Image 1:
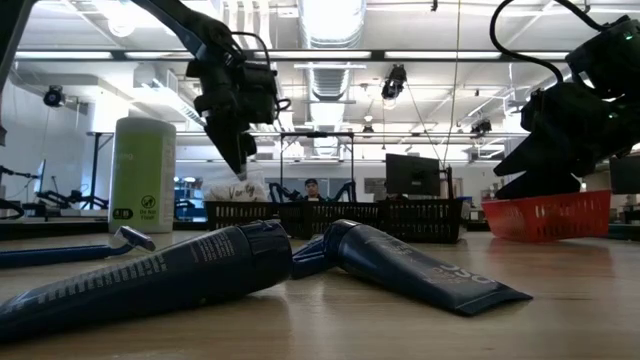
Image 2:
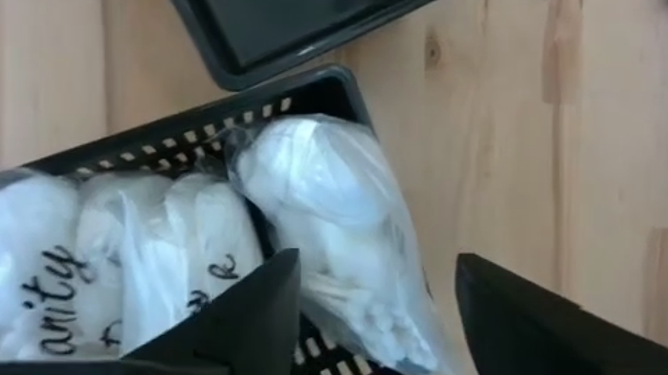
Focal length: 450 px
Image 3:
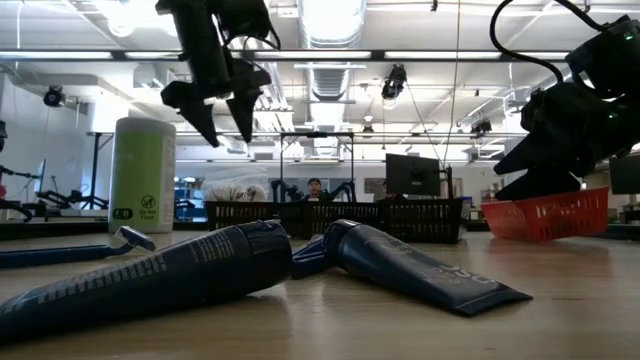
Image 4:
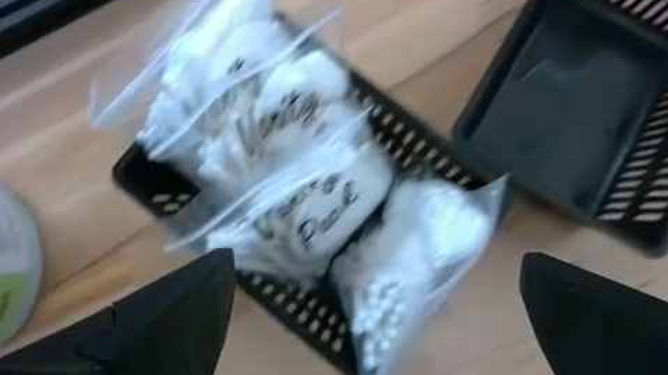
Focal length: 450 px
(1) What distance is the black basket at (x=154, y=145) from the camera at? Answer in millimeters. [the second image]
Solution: around 144 mm
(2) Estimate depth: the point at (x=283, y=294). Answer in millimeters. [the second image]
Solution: around 86 mm
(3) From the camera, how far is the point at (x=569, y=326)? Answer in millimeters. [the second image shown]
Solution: around 67 mm
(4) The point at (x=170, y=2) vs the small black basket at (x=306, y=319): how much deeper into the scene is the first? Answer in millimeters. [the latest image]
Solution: around 72 mm
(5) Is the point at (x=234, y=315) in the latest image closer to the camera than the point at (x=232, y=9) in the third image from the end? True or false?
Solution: false
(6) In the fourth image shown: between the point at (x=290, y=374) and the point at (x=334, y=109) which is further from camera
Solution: the point at (x=290, y=374)
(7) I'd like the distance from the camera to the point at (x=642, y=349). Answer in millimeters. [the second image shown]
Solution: around 61 mm
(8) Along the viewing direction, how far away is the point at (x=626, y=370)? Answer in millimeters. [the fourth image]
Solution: around 72 mm
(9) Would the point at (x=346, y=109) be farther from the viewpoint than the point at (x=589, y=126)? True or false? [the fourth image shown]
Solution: false
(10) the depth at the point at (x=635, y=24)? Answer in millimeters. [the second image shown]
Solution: around 241 mm
